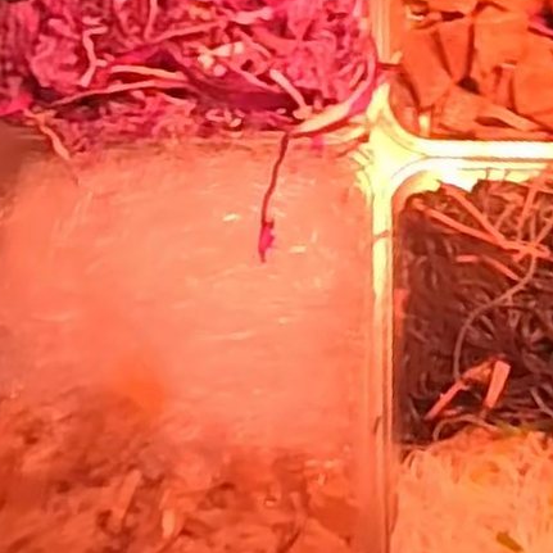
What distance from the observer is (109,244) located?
1.809 ft

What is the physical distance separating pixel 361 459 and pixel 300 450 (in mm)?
39

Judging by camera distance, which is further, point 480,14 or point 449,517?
point 480,14

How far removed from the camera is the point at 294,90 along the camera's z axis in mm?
559

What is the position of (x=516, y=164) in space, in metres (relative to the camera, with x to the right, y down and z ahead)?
(0.147, -0.068, 0.564)

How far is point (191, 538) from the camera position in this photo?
1.801 feet

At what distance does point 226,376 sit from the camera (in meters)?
0.554

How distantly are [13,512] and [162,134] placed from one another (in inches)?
9.09

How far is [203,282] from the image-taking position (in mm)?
547

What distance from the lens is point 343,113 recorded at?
56.1cm

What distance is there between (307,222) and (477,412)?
147mm

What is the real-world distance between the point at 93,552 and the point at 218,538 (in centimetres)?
7.2

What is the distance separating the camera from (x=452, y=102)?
0.614 meters

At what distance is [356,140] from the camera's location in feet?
1.882

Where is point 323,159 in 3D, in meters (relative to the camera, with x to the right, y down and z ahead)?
(0.029, -0.072, 0.572)

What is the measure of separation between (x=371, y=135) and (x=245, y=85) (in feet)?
0.277

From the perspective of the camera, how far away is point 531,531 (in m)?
0.523

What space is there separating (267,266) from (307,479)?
0.128 metres

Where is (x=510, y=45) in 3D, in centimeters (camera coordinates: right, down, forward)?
(15.2, -15.0, 59.3)
